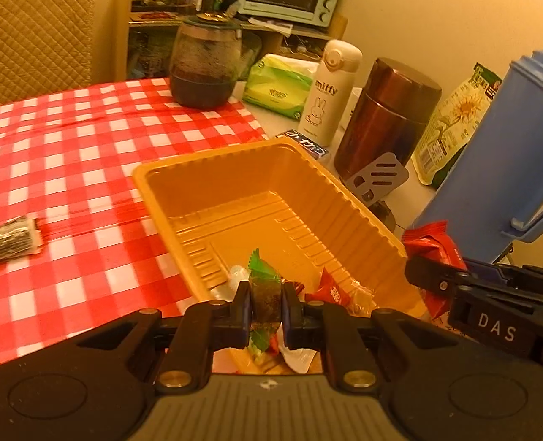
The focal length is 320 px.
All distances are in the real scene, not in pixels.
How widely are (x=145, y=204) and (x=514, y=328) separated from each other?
0.274 meters

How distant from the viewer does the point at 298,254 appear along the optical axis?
0.352 metres

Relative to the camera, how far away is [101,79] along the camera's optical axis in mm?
1096

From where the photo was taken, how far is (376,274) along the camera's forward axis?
1.066 feet

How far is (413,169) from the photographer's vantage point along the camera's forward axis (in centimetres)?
58.0

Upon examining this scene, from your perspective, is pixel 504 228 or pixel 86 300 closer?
pixel 86 300

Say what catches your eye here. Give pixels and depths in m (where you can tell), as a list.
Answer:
- yellow tray [208,165]: 0.336 m
- small green-wrapped candy [264,298]: 0.129 m
- red checked tablecloth [44,147]: 0.359 m
- clear wrapper [6,242]
- glass jar [204,63]

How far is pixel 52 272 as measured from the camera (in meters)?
0.252

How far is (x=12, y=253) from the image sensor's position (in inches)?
9.31

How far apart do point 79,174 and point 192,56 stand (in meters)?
0.259

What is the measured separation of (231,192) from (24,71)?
39.32 inches

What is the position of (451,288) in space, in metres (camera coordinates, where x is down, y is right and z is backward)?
(0.037, 0.097, -0.147)

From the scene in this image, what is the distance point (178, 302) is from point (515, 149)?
14.29 inches

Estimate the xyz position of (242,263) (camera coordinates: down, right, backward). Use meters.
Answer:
(0.045, -0.030, -0.326)

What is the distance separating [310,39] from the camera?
3.905 feet

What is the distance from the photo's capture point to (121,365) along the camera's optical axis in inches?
2.40

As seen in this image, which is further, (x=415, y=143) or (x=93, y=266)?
(x=415, y=143)

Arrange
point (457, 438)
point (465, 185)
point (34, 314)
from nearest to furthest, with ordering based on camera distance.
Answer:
1. point (457, 438)
2. point (34, 314)
3. point (465, 185)
